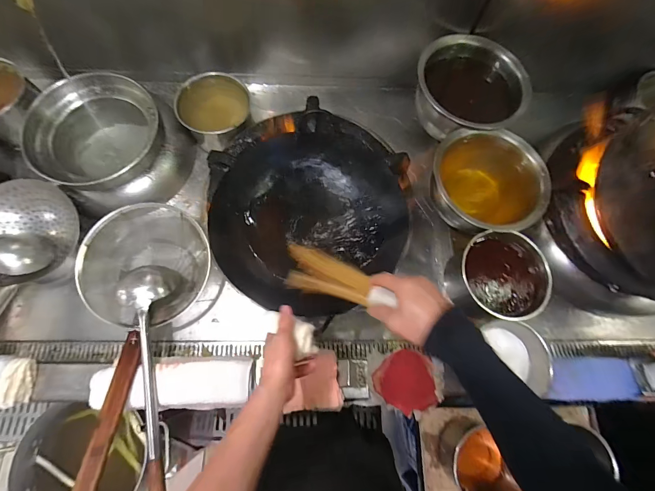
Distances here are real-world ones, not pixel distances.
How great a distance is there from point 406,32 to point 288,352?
107.1 centimetres

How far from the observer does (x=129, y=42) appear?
3.202 ft

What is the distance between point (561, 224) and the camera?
0.761 m

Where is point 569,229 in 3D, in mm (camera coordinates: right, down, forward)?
(582, -38, 745)

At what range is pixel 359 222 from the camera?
0.762m

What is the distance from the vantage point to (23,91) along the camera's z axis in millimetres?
815

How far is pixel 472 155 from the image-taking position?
738 mm

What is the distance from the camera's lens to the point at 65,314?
76.2cm

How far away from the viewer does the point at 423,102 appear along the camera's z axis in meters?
0.804

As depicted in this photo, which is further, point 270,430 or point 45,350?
point 45,350

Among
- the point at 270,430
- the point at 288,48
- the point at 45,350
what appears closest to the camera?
the point at 270,430

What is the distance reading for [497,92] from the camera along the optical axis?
817 millimetres

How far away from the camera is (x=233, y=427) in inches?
16.52

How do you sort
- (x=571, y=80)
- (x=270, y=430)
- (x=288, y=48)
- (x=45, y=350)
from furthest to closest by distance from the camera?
1. (x=571, y=80)
2. (x=288, y=48)
3. (x=45, y=350)
4. (x=270, y=430)

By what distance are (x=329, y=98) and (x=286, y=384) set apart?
87.5 cm

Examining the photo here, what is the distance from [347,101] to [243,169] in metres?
0.477

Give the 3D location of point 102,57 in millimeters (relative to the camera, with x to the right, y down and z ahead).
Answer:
(-710, -592, 977)

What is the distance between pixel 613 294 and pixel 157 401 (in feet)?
3.494

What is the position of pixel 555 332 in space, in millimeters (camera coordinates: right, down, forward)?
(595, 226, 810)

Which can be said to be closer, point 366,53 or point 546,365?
point 546,365

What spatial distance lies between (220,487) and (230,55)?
44.94 inches

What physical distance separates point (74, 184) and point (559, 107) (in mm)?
1636
